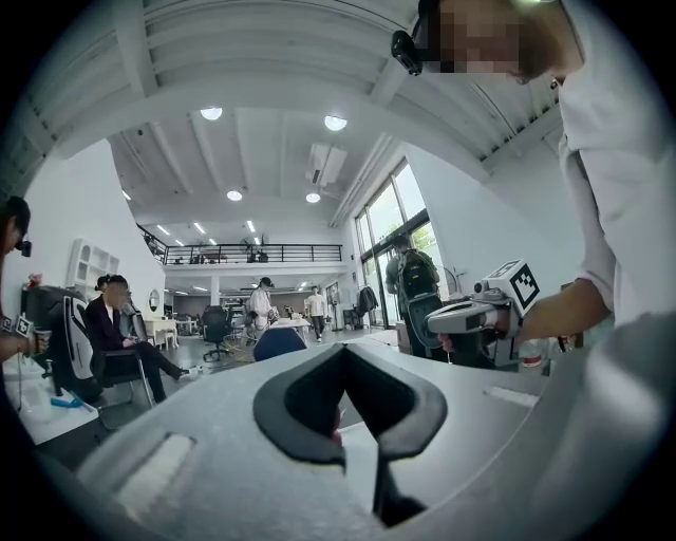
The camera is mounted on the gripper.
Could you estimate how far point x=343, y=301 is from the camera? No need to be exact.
~6.7 m
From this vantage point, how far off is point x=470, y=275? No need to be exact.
~2.1 m
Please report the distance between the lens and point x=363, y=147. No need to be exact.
~4.4 m
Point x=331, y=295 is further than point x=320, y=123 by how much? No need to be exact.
~3.4 m
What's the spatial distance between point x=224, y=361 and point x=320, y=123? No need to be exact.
~6.3 m
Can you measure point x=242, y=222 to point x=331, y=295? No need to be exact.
~5.3 m
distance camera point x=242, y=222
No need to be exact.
~6.5 m
